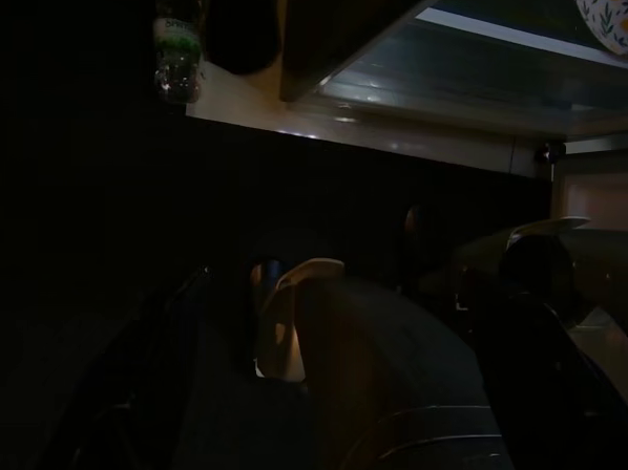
Input: Compare the depth of the point at x=152, y=276 and the point at x=327, y=75; which is closer to the camera?
a: the point at x=327, y=75
b: the point at x=152, y=276
Output: a
Input: Is the point at x=539, y=35 less than 30 in away from where the picture was taken?
a: Yes
b: No
Output: a
Input: Camera distance of the point at x=581, y=161?
a: 74.5 in
b: 13.1 in
c: 41.8 in
d: 23.4 in
Output: d
Input: How far does the point at x=547, y=46 lie from the point of view of this shot?
a: 13.8 in
b: 21.4 in
Output: a
Input: The point at x=306, y=134 is how far from the camera?
a: 36.8 in
b: 23.8 in
Output: b
Input: Looking at this photo, what's the depth of the point at x=394, y=209?
a: 9.3 in
b: 25.4 in
c: 5.7 in
d: 15.4 in
Output: b
